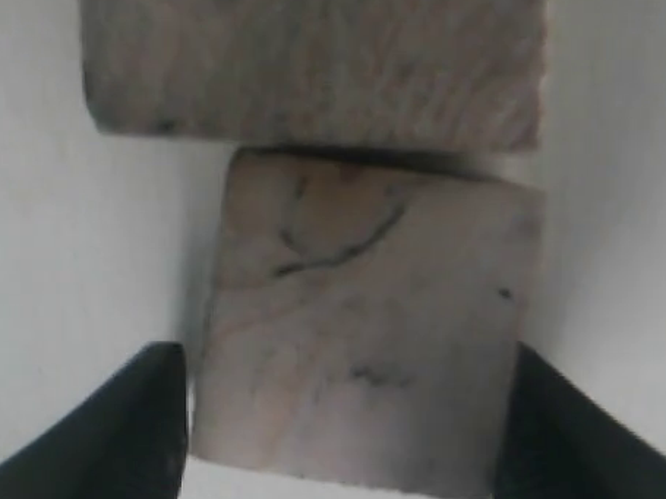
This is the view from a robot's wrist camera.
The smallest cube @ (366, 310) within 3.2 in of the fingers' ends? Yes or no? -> Yes.
